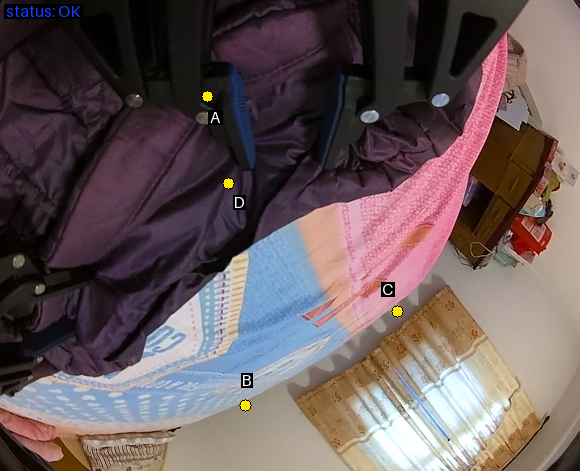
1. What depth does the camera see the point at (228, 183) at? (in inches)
5.1 inches.
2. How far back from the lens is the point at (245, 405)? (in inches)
60.8 inches.
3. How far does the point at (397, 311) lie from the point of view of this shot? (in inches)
64.4 inches.
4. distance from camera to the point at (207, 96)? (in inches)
2.6 inches.
